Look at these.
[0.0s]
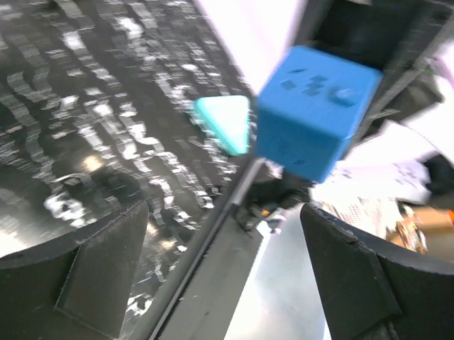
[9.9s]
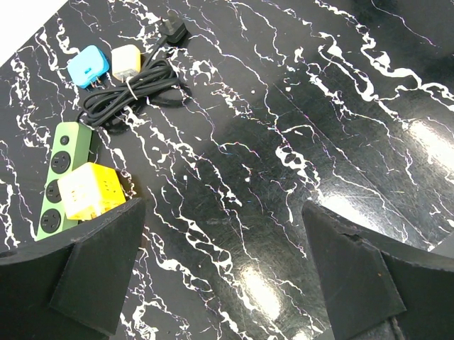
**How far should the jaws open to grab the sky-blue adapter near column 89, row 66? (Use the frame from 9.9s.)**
I'd say 6.9 cm.

